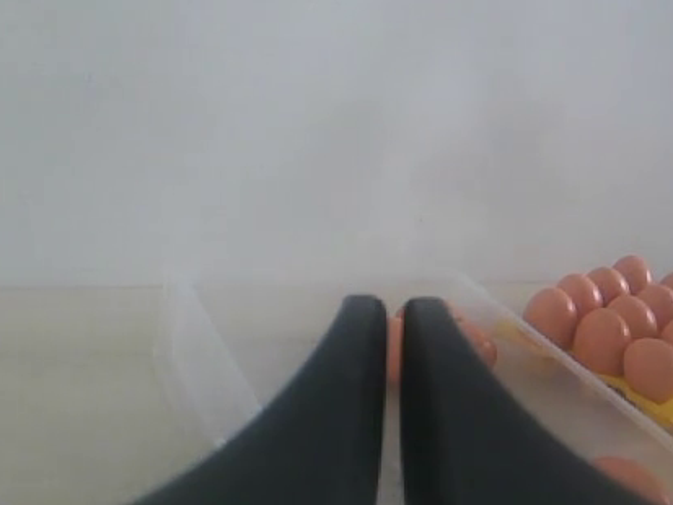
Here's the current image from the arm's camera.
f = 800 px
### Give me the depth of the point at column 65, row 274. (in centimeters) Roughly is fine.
67 cm

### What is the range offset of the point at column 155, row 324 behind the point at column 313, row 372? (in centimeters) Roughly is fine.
55 cm

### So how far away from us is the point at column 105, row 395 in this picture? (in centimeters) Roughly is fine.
55 cm

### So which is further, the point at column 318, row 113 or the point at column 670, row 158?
the point at column 670, row 158

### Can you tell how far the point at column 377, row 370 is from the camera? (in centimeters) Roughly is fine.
9 cm

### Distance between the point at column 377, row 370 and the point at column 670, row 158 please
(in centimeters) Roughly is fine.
75 cm

